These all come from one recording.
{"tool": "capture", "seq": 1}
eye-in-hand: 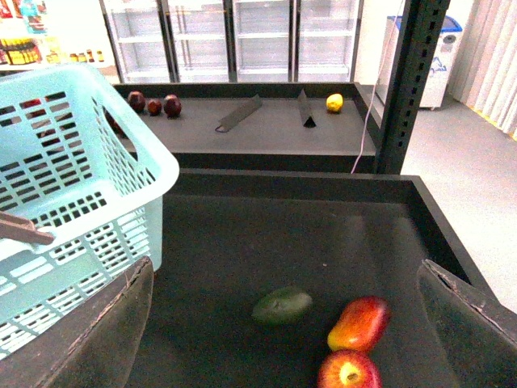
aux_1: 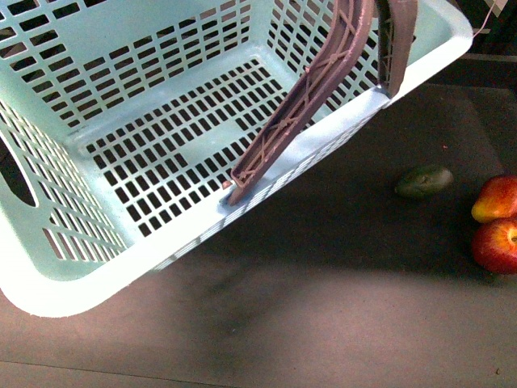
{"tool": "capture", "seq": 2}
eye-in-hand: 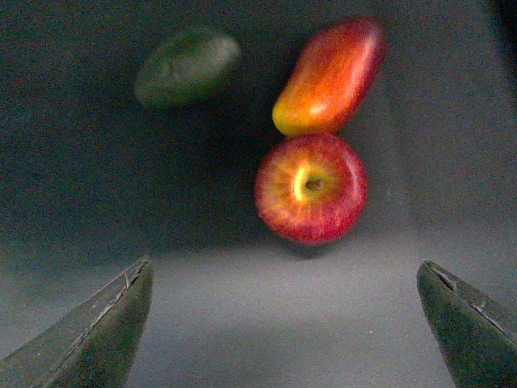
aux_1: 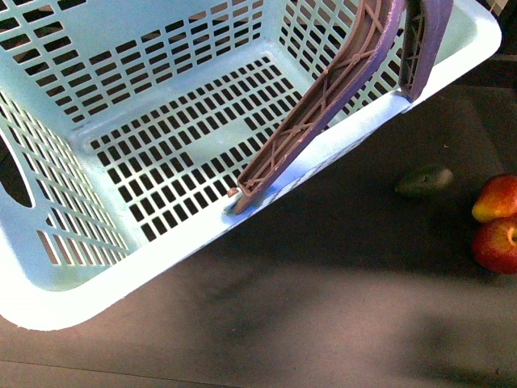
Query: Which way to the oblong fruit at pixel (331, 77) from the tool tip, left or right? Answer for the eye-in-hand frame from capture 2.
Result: right
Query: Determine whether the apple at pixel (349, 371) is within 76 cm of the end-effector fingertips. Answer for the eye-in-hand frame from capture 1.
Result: yep
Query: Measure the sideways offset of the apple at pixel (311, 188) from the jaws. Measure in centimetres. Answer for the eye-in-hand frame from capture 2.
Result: right by 2.6
